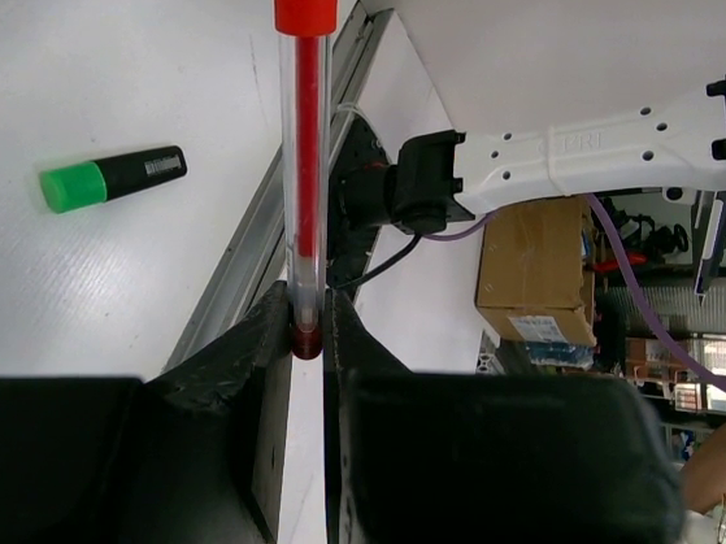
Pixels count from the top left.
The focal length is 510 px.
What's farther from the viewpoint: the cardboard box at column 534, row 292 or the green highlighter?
The cardboard box, it's more distant.
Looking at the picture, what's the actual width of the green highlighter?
About 26 mm.
